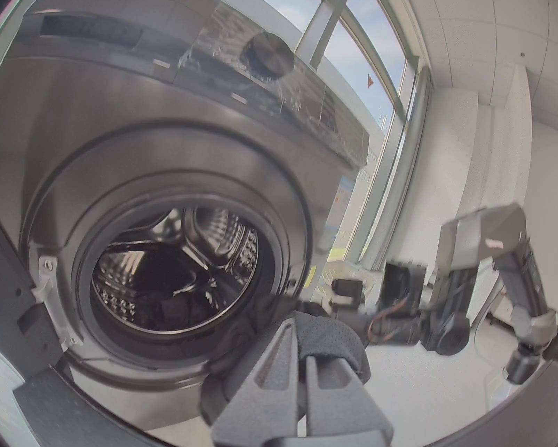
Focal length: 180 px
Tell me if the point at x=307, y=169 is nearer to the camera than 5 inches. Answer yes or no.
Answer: No
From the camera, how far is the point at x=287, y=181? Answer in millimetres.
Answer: 259 millimetres
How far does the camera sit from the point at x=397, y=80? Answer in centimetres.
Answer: 144.4 centimetres
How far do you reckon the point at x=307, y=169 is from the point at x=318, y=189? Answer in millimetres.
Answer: 47 millimetres
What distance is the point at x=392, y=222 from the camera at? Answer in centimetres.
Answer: 191.2 centimetres
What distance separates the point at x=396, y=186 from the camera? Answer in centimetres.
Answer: 183.9 centimetres
